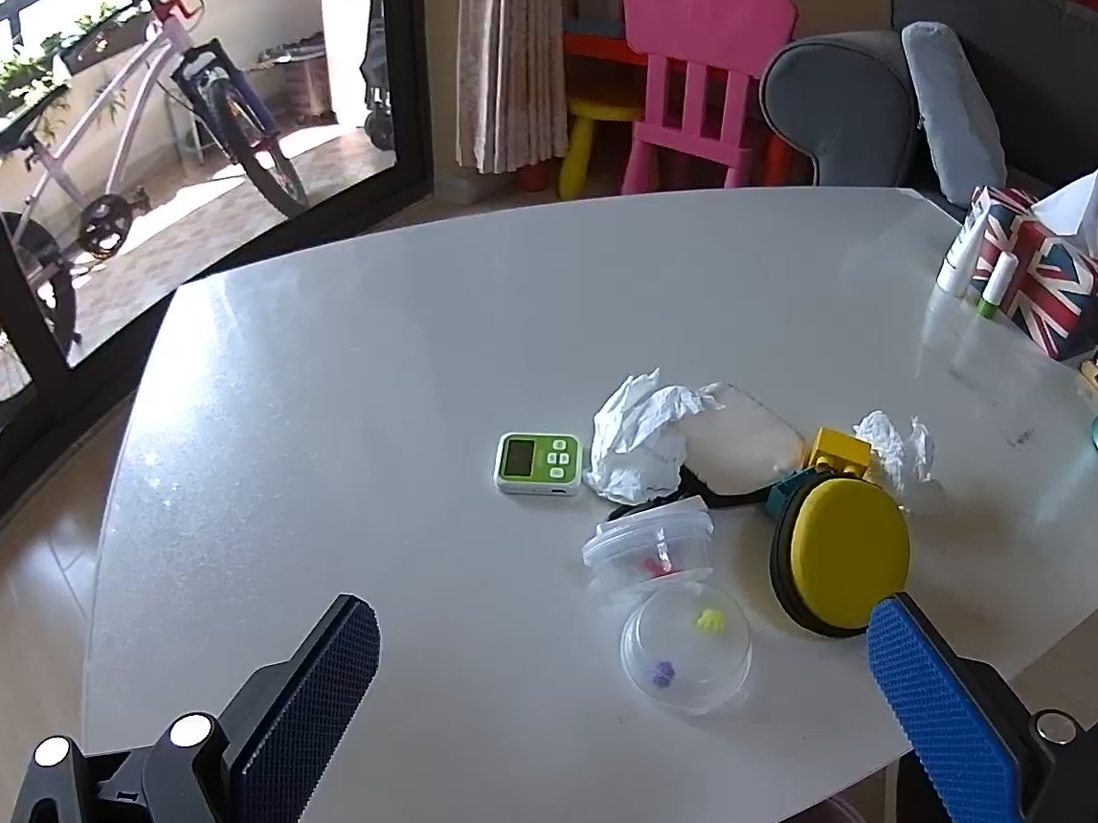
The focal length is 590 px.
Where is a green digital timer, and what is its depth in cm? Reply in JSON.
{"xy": [539, 464], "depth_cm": 32.0}
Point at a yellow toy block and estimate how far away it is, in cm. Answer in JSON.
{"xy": [840, 453], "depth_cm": 30.8}
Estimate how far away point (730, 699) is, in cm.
24.6
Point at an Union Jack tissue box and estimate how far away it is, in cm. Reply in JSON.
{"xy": [1049, 280], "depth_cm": 42.8}
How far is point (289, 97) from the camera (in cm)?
192.5
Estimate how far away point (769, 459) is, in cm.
32.1
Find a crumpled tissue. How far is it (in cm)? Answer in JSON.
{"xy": [642, 435], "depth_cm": 28.0}
